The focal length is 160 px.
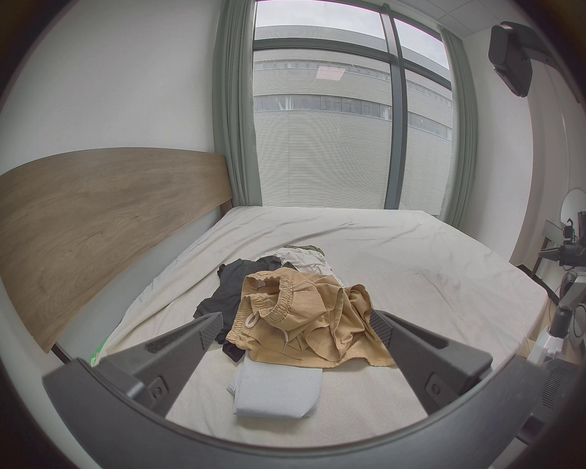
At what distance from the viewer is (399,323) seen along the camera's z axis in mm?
67

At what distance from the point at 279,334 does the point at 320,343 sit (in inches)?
3.75

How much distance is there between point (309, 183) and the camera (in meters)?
1.46

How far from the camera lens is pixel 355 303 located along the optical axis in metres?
0.35

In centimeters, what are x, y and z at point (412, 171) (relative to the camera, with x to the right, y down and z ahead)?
(121.6, -64.3, 130.8)

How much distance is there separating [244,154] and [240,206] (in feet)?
1.49

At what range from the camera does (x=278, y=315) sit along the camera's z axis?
10.54 inches

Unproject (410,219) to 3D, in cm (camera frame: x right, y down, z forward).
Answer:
(98.3, -13.0, 113.3)

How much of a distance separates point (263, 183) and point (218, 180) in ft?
1.50

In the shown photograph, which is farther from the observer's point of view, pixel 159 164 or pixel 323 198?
pixel 323 198

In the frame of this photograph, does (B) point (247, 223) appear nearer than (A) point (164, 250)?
No

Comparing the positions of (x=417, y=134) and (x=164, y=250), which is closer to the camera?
(x=164, y=250)

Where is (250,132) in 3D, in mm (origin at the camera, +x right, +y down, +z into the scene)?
(-344, -829, 1127)

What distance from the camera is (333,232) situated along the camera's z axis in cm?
86.7

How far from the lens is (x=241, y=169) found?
1.26 meters

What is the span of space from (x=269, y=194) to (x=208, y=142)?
70.3 centimetres

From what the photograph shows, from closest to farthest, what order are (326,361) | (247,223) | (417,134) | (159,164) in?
(326,361), (159,164), (247,223), (417,134)

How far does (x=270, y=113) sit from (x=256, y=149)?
0.39m

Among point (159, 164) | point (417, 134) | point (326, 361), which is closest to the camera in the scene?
point (326, 361)

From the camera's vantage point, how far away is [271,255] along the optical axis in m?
0.56

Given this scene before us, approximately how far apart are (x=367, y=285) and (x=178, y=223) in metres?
0.85

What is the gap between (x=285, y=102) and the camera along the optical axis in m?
1.18

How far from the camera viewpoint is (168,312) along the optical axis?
0.34 meters
